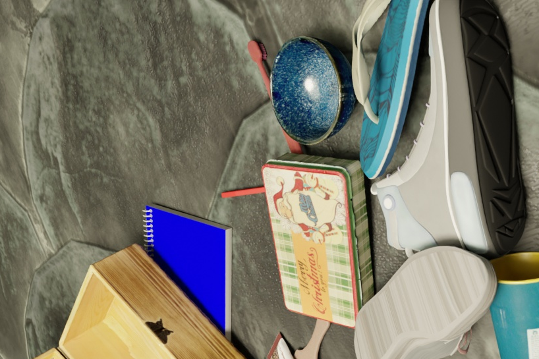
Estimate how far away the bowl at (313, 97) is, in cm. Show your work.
Opposite edges: (311, 37), (311, 144)
Physical size ≈ 11.8 cm
Size in pixels = 144 - 37 = 107 px
Focal length ≈ 600 px
Depth = focal length × physical size / size in pixels = 600 × 11.8 / 107 = 66.2 cm
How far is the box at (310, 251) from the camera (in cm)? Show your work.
Opposite edges: (310, 155), (329, 322)
Physical size ≈ 19.9 cm
Size in pixels = √((329 - 310)² + (322 - 155)²) = 168 px
Depth = focal length × physical size / size in pixels = 600 × 19.9 / 168 = 71.1 cm
